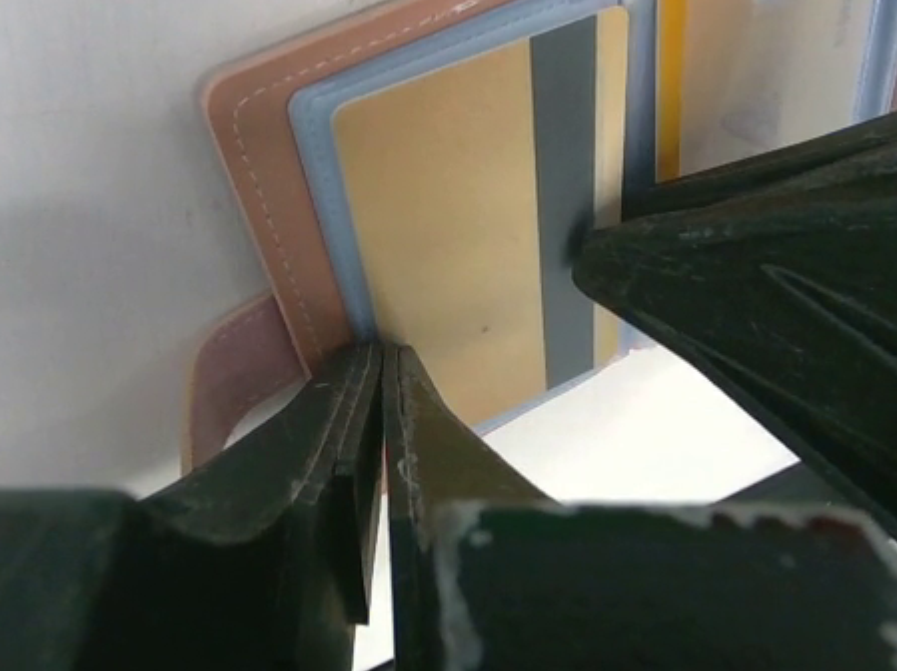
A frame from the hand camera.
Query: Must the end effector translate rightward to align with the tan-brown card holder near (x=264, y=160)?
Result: No.
